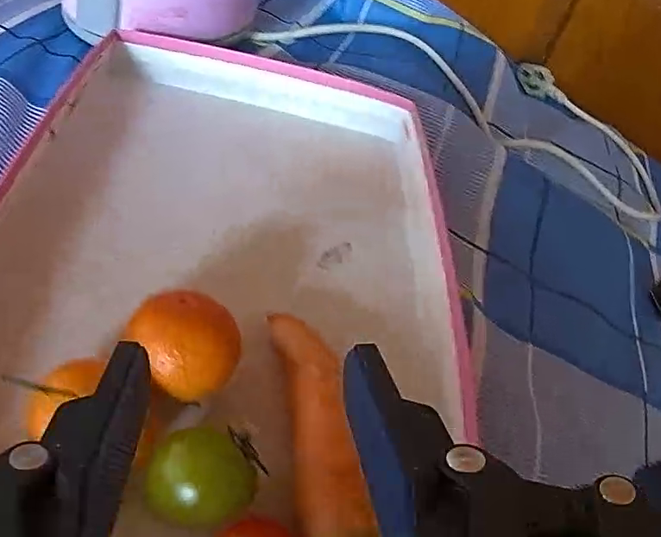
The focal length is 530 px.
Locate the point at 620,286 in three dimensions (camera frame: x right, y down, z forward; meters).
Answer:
(0.199, 0.016, 0.323)

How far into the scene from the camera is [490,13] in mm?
443

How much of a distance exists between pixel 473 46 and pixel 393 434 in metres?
0.427

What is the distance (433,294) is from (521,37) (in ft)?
1.152

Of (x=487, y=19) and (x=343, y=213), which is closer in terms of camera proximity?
(x=343, y=213)

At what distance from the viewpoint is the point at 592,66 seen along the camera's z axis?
45.3 cm

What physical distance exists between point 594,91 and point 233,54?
0.381m

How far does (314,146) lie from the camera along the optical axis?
288 mm

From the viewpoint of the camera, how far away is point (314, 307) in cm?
22.3

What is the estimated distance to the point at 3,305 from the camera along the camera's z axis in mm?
167

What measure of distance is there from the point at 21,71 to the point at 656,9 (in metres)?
0.535

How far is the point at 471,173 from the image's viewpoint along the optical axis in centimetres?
32.3

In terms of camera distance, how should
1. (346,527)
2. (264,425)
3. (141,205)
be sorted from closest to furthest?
(346,527) → (264,425) → (141,205)

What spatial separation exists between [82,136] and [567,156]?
306 millimetres

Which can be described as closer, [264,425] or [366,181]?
[264,425]

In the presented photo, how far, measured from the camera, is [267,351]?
20.2cm

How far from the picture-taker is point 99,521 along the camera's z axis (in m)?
0.073

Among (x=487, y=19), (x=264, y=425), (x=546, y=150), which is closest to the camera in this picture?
(x=264, y=425)

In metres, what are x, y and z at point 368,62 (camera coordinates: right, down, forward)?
(0.031, -0.150, 0.371)

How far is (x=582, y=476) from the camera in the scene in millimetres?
219

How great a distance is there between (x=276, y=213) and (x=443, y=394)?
0.376 feet

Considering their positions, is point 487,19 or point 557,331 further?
point 487,19

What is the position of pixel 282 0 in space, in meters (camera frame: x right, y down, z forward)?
(-0.036, -0.229, 0.412)
